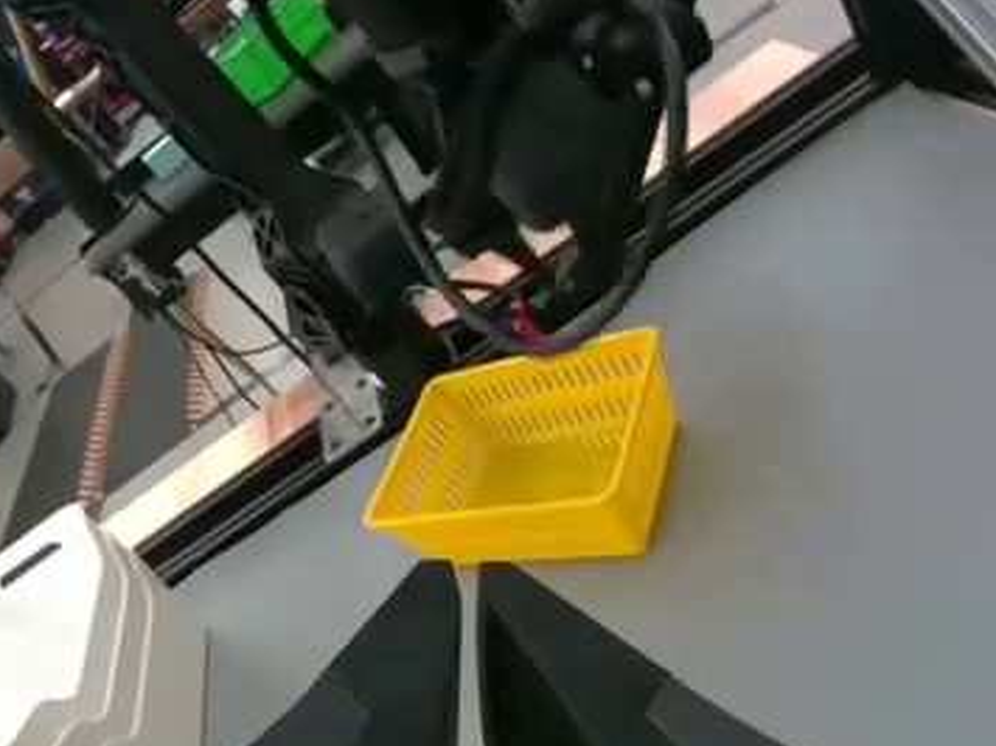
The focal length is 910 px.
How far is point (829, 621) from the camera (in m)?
0.35
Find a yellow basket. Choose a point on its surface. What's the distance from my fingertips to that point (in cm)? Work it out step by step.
Where the fingertips would meet: pixel (468, 600), depth ≈ 11.0 cm
Yellow basket: pixel (523, 478), depth ≈ 52.8 cm
Ahead = object depth - fingertip depth = 52.8 - 11.0 = 41.8 cm
Right of the fingertips ≈ 7.0 cm
Down from the fingertips ≈ 0.2 cm
Total distance = √(ahead² + right² + down²) = √(41.8² + 7.0² + 0.2²) = 42.4 cm
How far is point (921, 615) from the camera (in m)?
0.33
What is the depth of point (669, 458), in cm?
46.9
